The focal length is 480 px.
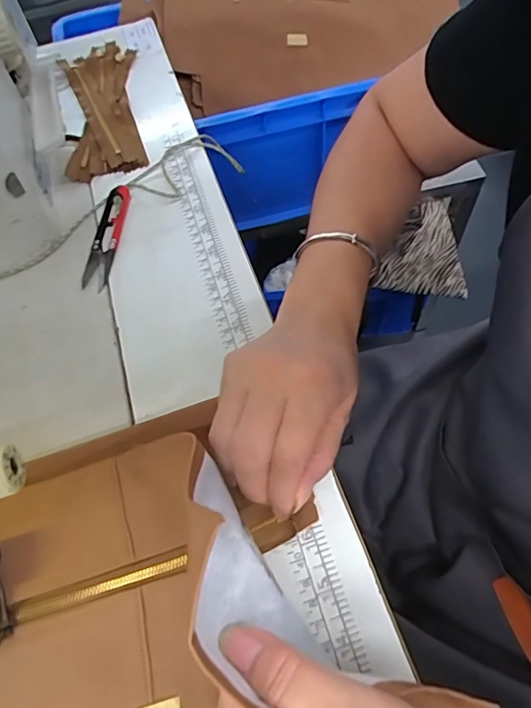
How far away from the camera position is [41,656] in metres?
0.260

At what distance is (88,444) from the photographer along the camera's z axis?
310mm

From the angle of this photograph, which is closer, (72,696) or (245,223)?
(72,696)

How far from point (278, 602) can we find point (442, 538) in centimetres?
28.3

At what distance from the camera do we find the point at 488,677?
0.375 meters

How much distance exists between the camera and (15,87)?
390mm

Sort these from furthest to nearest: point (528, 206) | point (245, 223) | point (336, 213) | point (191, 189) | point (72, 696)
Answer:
point (245, 223) > point (191, 189) > point (336, 213) > point (528, 206) > point (72, 696)

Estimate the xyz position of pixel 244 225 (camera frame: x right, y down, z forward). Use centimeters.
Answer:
(-3.3, -19.7, 72.6)

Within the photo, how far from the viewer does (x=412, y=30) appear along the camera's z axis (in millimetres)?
694

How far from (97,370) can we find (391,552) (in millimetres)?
346

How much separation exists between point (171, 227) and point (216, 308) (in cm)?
9.3

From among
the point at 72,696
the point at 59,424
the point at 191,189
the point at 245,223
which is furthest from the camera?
the point at 245,223

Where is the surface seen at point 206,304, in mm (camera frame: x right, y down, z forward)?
(-44, -37, 360)

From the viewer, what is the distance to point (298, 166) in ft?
2.165

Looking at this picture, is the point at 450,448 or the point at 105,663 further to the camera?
the point at 450,448

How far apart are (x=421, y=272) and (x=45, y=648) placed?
28.64 inches

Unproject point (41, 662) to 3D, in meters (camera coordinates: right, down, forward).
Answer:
(-0.118, 0.161, 0.258)

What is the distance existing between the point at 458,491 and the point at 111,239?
0.363 meters

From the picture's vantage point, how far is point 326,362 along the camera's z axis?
25.3 cm

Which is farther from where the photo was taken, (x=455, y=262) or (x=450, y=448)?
(x=455, y=262)

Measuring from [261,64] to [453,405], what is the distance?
49.8 centimetres

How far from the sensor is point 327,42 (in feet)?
2.133

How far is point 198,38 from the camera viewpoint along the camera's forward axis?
591 mm
